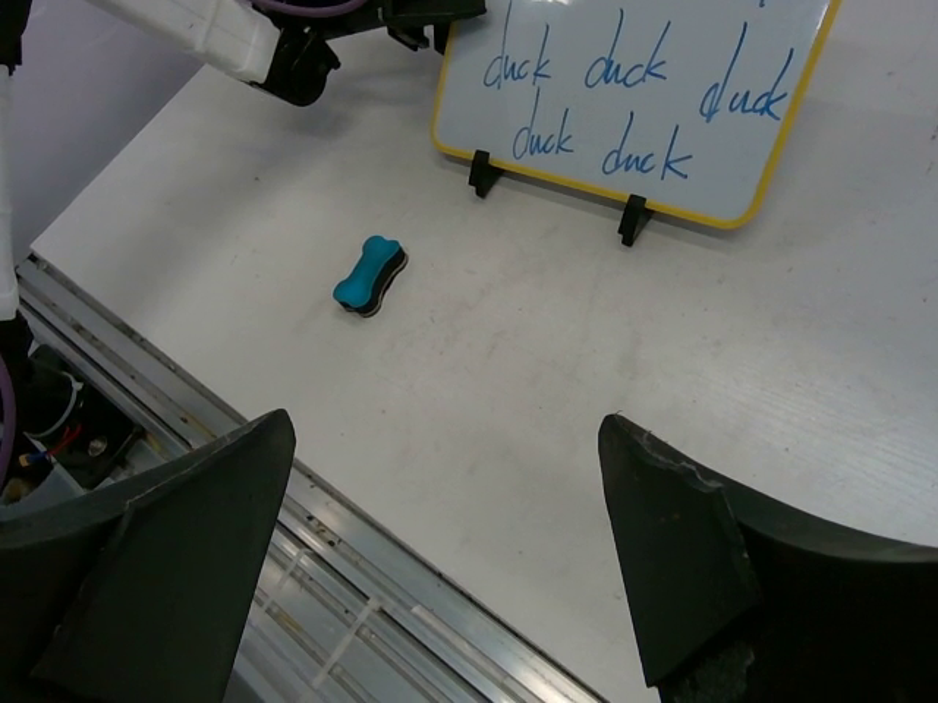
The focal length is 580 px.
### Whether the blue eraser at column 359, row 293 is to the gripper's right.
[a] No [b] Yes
[a] No

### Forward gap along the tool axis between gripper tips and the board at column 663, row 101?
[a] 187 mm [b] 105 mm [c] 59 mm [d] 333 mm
[d] 333 mm

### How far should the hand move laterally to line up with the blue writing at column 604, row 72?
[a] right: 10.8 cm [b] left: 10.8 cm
[a] right: 10.8 cm

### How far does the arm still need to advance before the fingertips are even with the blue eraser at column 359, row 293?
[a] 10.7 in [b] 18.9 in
[a] 10.7 in

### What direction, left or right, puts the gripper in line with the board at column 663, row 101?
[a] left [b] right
[b] right

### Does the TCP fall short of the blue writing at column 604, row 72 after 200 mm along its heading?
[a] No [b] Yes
[b] Yes

